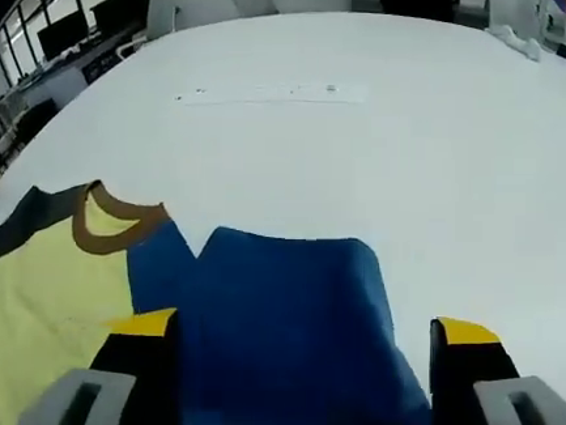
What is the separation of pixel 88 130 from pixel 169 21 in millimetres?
1638

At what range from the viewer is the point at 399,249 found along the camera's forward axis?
17.5 centimetres

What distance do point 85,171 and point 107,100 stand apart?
0.885 ft

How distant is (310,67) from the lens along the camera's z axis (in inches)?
15.18

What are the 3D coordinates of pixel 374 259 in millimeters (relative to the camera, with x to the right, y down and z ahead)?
(56, 30, 162)

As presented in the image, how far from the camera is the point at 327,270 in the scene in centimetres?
16.3

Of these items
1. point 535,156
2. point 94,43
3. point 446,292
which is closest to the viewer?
point 446,292

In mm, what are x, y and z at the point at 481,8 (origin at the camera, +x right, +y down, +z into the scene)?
(1344, -1376, 1110)

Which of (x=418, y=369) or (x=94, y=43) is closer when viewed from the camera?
(x=418, y=369)

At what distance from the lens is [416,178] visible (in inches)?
8.39

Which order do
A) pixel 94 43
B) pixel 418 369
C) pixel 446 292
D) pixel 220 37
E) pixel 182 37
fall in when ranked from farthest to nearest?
pixel 94 43
pixel 182 37
pixel 220 37
pixel 446 292
pixel 418 369

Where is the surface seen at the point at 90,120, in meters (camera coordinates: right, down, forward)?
(-0.369, -0.164, 0.409)

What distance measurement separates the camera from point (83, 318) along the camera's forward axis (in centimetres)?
16.3

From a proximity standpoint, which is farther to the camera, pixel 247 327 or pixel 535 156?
pixel 535 156

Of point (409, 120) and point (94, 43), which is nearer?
point (409, 120)

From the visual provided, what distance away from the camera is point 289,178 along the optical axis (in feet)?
0.764

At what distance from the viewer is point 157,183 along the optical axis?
0.254 metres

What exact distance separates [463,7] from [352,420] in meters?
2.113

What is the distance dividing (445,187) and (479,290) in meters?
0.094

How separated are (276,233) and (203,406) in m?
0.128

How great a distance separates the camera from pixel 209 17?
6.299 feet

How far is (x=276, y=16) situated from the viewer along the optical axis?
28.74 inches

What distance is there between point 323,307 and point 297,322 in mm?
17
